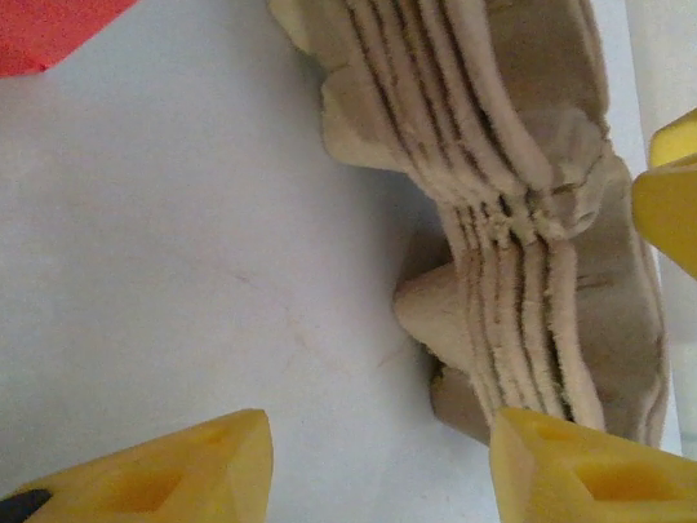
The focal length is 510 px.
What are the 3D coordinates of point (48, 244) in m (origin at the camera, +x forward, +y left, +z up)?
(0.104, 0.060, 0.003)

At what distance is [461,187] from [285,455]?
0.286 ft

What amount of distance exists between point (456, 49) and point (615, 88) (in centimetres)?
44.0

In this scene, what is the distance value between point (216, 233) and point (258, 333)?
0.030m

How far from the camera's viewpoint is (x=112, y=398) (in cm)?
11.1

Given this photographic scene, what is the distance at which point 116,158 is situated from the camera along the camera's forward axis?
115mm

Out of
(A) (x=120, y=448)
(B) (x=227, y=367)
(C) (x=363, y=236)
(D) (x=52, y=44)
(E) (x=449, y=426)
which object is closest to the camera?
(D) (x=52, y=44)

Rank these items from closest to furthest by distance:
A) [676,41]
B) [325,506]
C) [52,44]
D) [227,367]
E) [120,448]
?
[52,44]
[120,448]
[227,367]
[325,506]
[676,41]

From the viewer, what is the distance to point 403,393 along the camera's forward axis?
18.4 cm

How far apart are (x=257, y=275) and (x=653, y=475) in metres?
0.103

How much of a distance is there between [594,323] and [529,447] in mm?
151

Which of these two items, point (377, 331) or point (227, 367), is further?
point (377, 331)

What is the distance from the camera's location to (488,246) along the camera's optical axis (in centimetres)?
13.7

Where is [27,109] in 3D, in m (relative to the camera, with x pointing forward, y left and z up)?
(0.103, 0.064, 0.031)

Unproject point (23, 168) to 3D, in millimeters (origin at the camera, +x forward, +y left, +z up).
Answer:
(101, 64, 18)

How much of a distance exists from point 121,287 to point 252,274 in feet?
0.115

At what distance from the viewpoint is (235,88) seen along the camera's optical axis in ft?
0.462

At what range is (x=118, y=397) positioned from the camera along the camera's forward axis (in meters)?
0.112

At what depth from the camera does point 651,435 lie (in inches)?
6.82

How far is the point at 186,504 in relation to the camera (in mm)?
63

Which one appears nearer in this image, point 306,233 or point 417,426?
point 306,233

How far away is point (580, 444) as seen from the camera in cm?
7.3

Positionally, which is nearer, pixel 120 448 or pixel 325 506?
pixel 120 448
